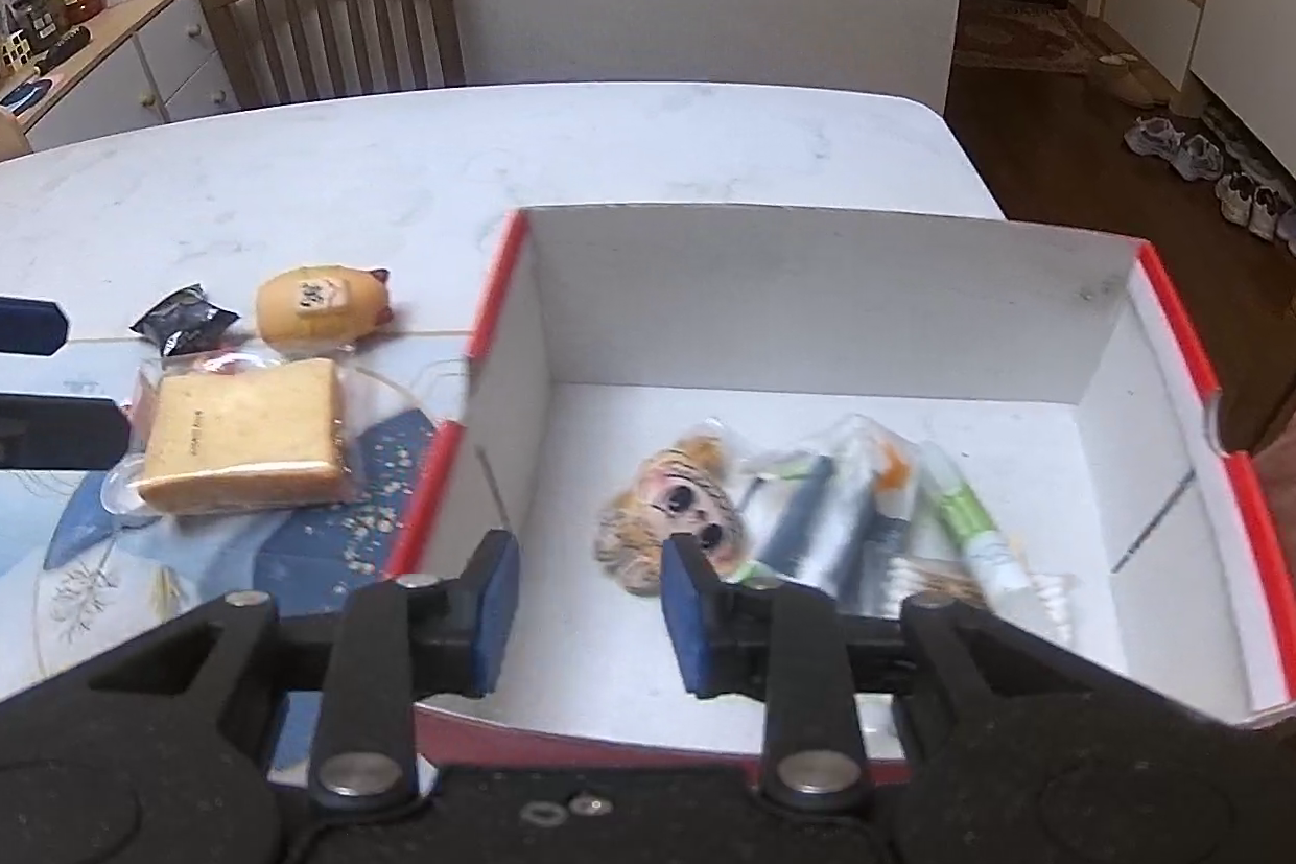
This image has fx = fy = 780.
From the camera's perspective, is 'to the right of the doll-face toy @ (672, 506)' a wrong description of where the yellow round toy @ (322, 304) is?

yes

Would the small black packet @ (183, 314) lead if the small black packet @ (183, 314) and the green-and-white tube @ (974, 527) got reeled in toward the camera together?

no

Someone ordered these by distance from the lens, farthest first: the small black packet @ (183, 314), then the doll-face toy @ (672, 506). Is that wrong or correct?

correct

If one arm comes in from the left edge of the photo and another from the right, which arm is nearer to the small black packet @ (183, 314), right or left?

left

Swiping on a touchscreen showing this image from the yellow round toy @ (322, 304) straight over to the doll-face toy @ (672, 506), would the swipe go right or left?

right

